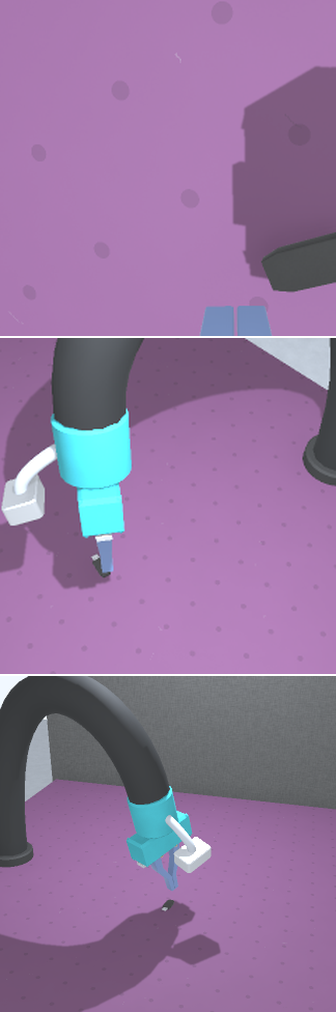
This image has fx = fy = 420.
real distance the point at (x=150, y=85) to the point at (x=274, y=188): 5.2 cm
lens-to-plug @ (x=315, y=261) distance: 12.4 cm
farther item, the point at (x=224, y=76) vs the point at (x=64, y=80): the point at (x=64, y=80)
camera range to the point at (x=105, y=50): 14.0 cm
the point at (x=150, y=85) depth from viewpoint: 13.7 cm
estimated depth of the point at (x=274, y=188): 12.8 cm
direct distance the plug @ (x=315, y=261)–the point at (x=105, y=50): 9.5 cm
